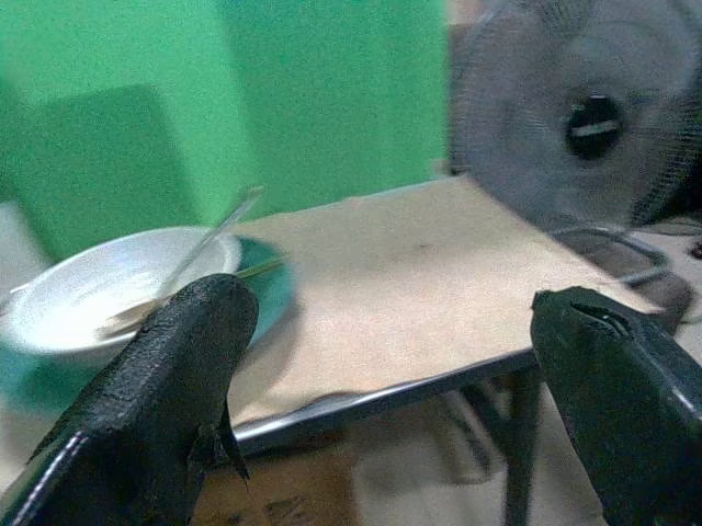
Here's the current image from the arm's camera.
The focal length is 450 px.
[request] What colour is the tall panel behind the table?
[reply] The panel behind the table is bright green.
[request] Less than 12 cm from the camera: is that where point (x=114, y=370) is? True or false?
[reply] true
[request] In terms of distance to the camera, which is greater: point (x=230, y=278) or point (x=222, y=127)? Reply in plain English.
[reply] Between point (x=230, y=278) and point (x=222, y=127), the one lying at greater depth is point (x=222, y=127).
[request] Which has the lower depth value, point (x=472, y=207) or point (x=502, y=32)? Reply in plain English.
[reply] When point (x=472, y=207) and point (x=502, y=32) are compared by distance to the camera, the closer is point (x=472, y=207).
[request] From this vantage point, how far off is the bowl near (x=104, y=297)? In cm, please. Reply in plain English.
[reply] Relative to the camera, the bowl near (x=104, y=297) sits at a depth of 37.1 cm.
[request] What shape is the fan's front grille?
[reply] The fan's front grille is round.
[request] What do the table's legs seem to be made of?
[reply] Dark metal
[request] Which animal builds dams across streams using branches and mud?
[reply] A beaver
